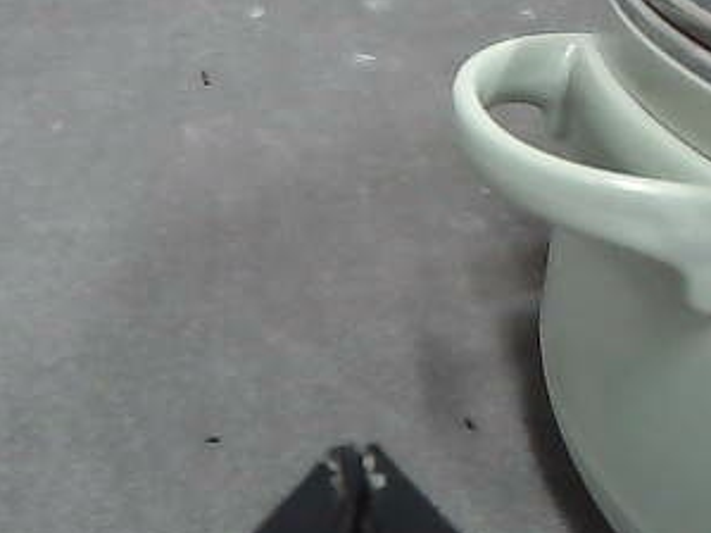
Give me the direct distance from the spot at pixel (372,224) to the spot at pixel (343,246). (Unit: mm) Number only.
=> 17
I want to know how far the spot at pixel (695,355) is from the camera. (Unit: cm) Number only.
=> 19.9
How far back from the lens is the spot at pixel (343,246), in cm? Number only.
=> 38.3
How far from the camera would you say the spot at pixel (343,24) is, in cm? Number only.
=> 55.0
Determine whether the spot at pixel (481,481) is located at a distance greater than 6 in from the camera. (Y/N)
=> Y
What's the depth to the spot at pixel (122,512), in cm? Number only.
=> 28.1
